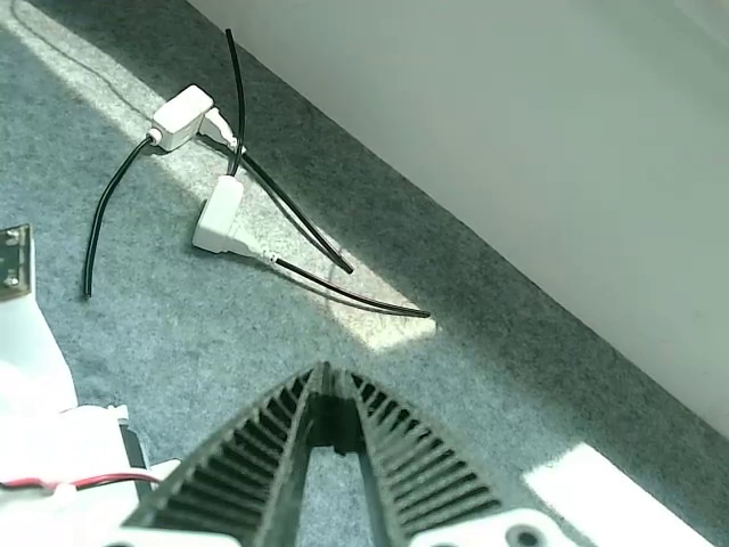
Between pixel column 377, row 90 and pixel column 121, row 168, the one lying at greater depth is pixel column 377, row 90.
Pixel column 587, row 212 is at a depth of 39 cm.
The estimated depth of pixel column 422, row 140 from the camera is 43 cm.
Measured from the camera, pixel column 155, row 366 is 32 cm away.
